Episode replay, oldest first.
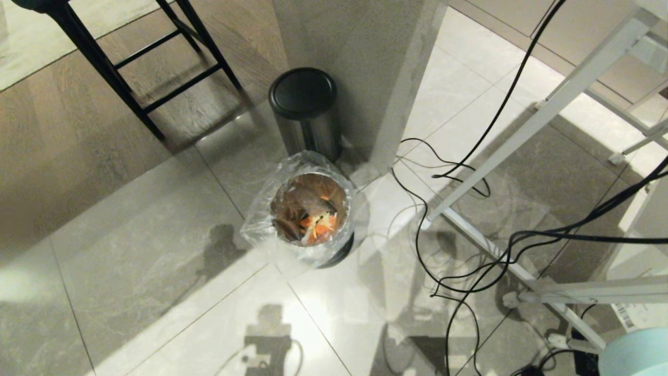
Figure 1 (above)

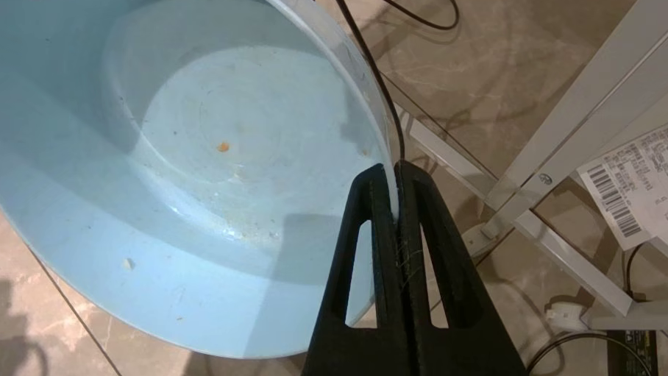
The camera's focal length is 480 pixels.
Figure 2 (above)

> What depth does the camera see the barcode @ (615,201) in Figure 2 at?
Maybe 40.0 centimetres.
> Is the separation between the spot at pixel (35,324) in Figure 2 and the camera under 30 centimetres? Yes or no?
No.
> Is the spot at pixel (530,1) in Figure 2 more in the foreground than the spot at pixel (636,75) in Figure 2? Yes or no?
No.
